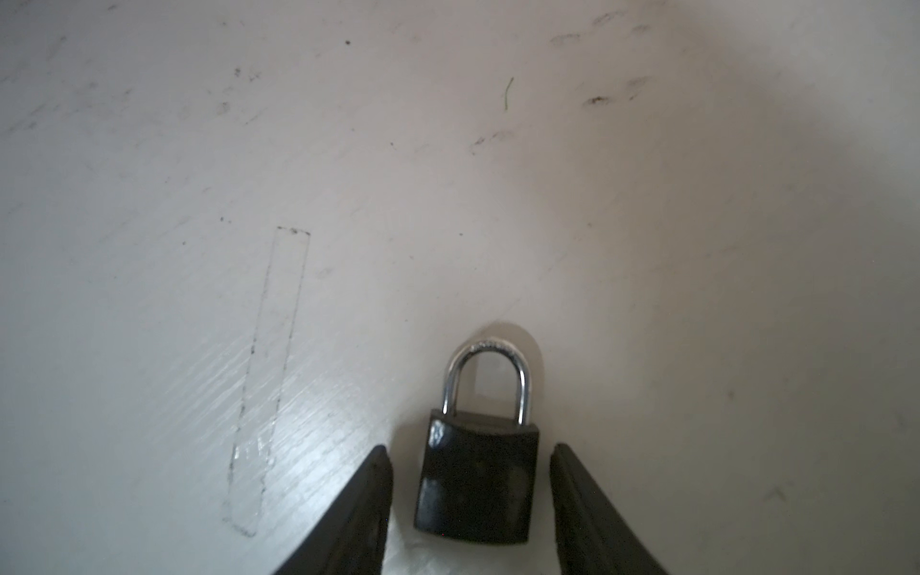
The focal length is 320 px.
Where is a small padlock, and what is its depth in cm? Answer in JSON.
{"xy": [474, 504], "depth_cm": 8.7}
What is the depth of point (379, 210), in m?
0.109
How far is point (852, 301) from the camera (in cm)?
10.2
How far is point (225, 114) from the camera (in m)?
0.115
